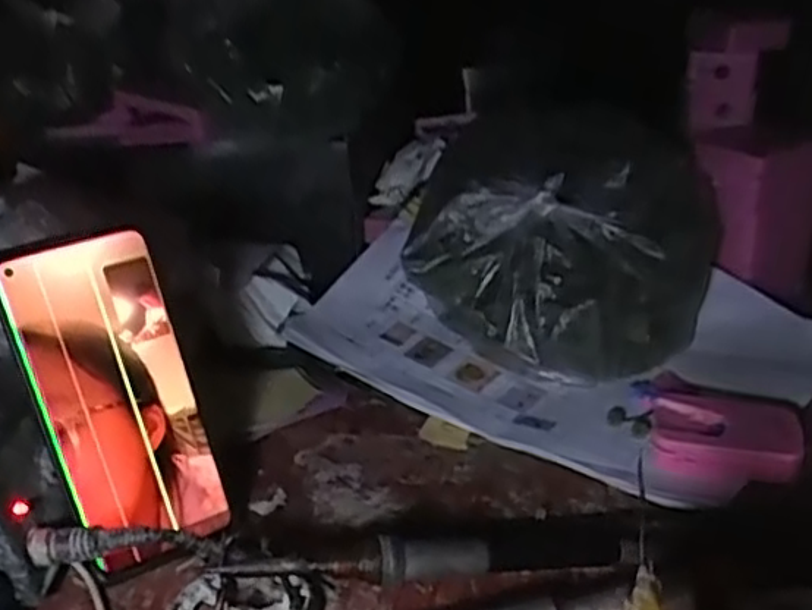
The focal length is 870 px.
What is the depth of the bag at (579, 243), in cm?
52.4
